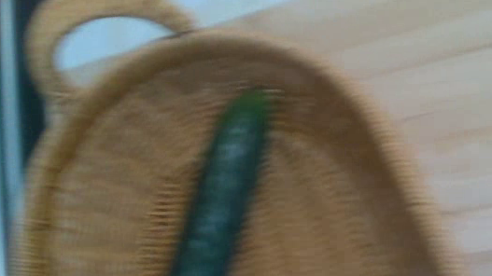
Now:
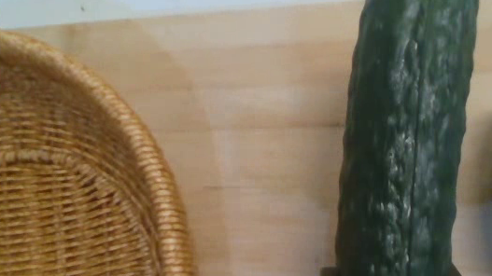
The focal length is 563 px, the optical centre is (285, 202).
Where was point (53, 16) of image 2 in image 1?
[249, 5]
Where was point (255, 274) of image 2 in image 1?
[474, 177]
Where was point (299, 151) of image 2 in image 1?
out of view
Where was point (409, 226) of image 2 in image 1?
out of view
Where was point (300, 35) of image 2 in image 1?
out of view
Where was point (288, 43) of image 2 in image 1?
out of view
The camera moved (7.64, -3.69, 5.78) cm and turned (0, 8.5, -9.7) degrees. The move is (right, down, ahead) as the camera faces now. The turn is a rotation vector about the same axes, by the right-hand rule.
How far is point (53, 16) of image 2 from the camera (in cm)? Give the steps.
In image 1: (249, 5)
Lens distortion: small
With the camera's turn undone = (249, 5) rotated by (0, -8.5, 9.7) degrees = (199, -9)
Disparity in x = 199 − 53 = 146 px
Pixels from centre = 199 − 285 = -86 px
Depth = (focal length × move right − pixels from centre × move ahead) ÷ disparity = (563 × 7.64 − (-86) × 5.78) ÷ 146 = (4301.32 − (-497.08)) ÷ 146 = 4798.4 ÷ 146 = 32.9 cm
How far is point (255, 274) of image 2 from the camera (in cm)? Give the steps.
In image 1: (474, 177)
Lens distortion: small
With the camera's turn undone = (474, 177) rotated by (0, -8.5, 9.7) degrees = (387, 202)
Disparity in x = 387 − 255 = 132 px
Pixels from centre = 387 − 285 = 102 px
Depth = (focal length × move right − pixels from centre × move ahead) ÷ disparity = (563 × 7.64 − 102 × 5.78) ÷ 132 = (4301.32 − 589.56) ÷ 132 = 3711.76 ÷ 132 = 28.1 cm
